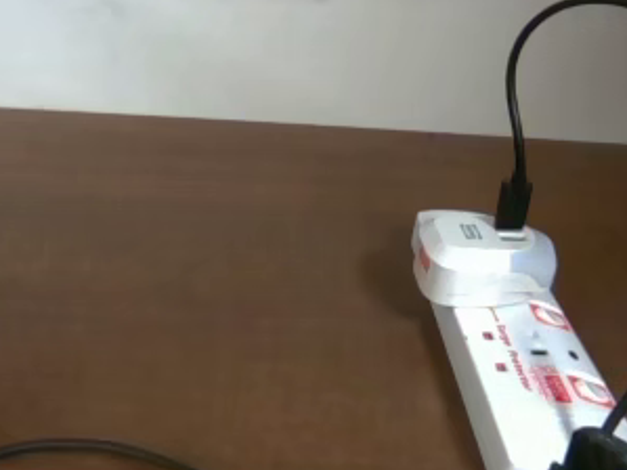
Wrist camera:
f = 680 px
**Given the surface at (483,322) and the surface at (317,246), return the one farther from the camera.**
the surface at (317,246)

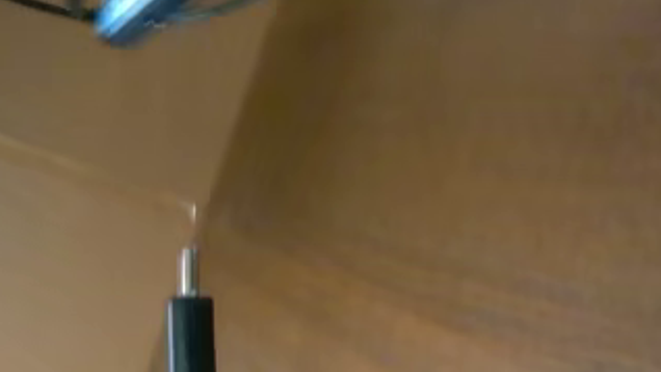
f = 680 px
**Given the surface at (630,125) and the surface at (104,102), return the one farther from the camera.**
the surface at (104,102)

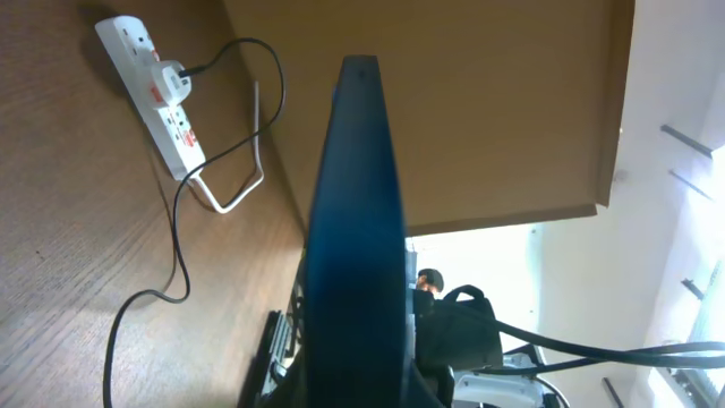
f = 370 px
**Given the surface at (129,119) and the surface at (101,375), return the one farther from the camera.**
the surface at (129,119)

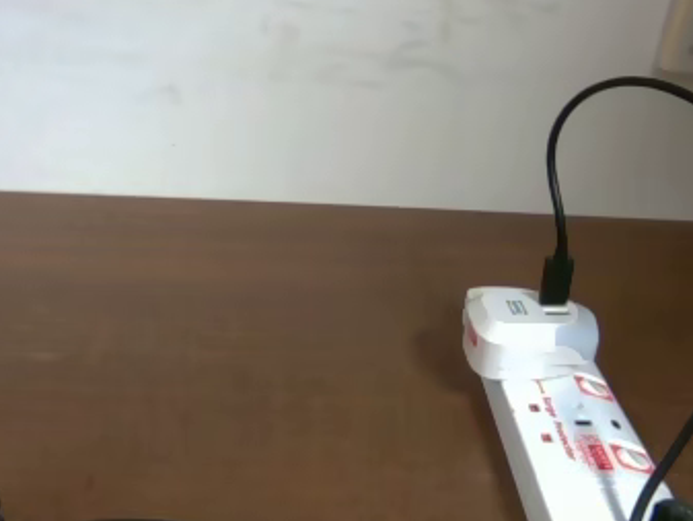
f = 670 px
**Given the surface at (323,241) and the surface at (599,515), return the one farther from the camera.**
the surface at (323,241)

